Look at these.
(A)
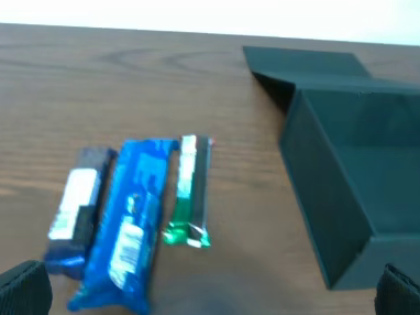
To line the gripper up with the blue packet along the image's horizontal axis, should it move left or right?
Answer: left
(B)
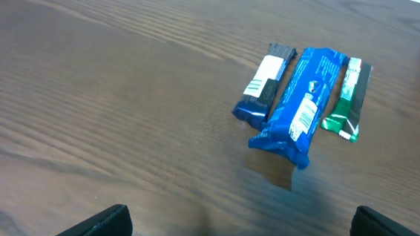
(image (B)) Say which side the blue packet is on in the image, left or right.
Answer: right
